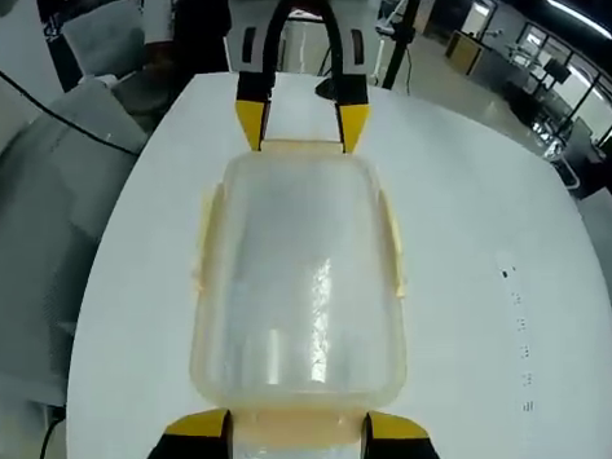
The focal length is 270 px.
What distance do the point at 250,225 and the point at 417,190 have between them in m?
0.302

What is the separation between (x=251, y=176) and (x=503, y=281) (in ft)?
1.270

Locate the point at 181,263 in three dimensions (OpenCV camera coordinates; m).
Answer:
(-0.140, 0.034, 0.283)

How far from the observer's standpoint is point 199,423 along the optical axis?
76 millimetres

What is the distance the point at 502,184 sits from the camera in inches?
19.02

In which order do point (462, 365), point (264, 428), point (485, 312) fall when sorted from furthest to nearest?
point (485, 312), point (462, 365), point (264, 428)

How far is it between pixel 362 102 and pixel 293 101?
371 mm

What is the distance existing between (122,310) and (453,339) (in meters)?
0.387

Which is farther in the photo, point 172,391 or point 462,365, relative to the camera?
point 462,365

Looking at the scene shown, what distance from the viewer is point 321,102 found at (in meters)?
0.511

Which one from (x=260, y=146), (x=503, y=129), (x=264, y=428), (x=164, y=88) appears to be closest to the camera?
(x=264, y=428)

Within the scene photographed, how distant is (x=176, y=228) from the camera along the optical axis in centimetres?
30.8

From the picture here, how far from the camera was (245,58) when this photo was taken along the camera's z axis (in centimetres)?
15.6

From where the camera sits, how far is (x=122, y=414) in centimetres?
17.9

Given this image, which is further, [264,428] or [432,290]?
[432,290]

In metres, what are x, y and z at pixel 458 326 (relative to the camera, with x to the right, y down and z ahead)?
(0.193, 0.112, 0.286)

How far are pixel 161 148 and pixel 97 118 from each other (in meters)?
0.124

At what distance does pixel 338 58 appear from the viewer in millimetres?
155

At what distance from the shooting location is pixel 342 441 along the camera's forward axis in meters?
0.094

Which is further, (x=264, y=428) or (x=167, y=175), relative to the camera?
(x=167, y=175)

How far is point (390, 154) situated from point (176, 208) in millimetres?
345

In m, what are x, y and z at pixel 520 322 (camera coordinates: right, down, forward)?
(0.331, 0.121, 0.302)

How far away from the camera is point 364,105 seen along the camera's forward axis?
176mm
